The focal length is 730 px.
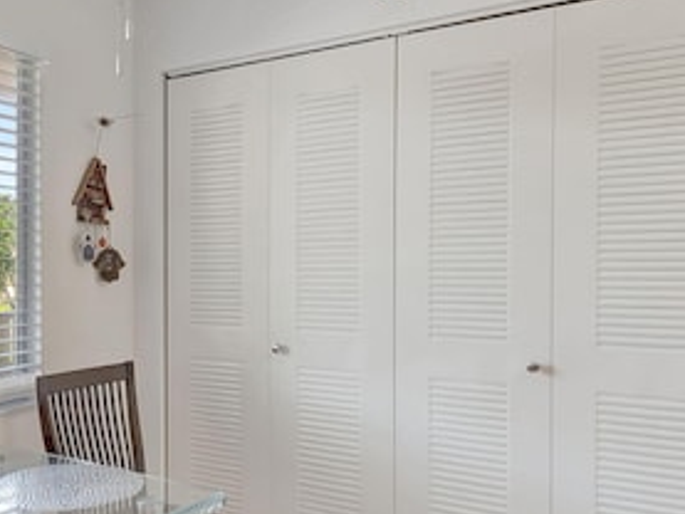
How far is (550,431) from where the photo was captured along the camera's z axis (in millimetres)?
2359

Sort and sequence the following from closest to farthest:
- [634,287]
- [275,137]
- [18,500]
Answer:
[18,500] → [634,287] → [275,137]

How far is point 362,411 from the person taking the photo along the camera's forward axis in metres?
2.58

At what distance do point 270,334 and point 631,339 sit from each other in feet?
3.71

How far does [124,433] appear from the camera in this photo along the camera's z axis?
246cm

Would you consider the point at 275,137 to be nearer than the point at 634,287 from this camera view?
No

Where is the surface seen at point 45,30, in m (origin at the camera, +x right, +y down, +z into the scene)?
(-1.05, -0.81, 2.44)

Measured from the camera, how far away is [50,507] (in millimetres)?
1593

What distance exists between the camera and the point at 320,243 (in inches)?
103

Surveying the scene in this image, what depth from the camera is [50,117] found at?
2483mm

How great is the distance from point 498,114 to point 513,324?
0.64 m

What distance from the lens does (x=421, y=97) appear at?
2491 millimetres

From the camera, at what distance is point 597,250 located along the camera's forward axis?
2.30 meters

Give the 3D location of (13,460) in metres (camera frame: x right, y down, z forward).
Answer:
(-0.94, 0.59, 1.94)

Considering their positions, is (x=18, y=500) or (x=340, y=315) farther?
(x=340, y=315)

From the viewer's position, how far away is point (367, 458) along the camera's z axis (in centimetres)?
257

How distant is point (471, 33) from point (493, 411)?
118cm

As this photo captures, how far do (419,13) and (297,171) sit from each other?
65 cm

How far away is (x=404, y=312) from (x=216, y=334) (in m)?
0.75

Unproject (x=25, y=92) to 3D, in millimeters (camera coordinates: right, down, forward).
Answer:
(-1106, -581, 2397)

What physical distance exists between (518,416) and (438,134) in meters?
0.90

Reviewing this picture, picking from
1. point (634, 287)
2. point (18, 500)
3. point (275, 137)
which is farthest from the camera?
point (275, 137)
